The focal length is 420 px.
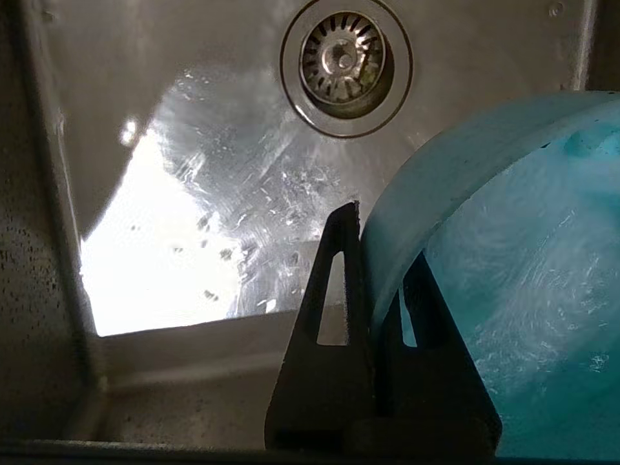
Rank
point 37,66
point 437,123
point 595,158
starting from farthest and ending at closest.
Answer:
point 437,123, point 37,66, point 595,158

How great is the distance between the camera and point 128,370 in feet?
1.219

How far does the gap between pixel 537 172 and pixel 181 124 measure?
0.284 metres

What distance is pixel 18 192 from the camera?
0.270m

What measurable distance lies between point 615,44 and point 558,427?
377 millimetres

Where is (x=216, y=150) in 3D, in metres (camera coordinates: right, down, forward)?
(-0.079, -0.069, 0.357)

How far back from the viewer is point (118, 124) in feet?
1.088

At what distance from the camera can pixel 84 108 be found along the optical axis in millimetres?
322

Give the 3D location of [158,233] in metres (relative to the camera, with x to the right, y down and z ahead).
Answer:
(-0.128, 0.001, 0.359)

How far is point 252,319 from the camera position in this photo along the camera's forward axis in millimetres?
395

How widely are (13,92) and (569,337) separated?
1.085 ft

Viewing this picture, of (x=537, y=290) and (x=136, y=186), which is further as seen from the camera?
(x=136, y=186)

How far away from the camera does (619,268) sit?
0.143 m

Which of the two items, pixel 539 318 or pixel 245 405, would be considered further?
pixel 245 405

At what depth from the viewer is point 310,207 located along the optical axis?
15.43 inches

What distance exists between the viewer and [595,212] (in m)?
0.139

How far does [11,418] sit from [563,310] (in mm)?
301
